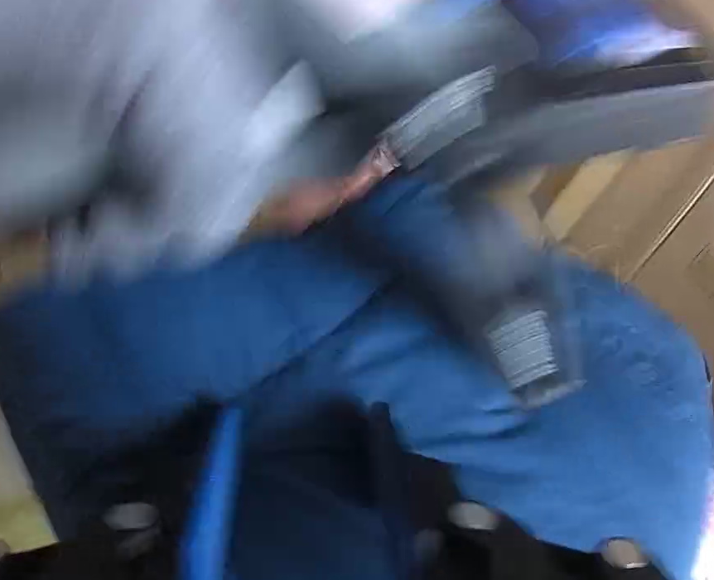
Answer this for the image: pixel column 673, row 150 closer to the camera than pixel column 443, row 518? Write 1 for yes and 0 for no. 0
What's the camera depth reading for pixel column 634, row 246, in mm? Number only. 1027
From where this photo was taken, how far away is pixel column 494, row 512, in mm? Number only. 82
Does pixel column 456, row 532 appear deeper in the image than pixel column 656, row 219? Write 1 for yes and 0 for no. 0
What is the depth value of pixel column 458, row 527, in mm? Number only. 78
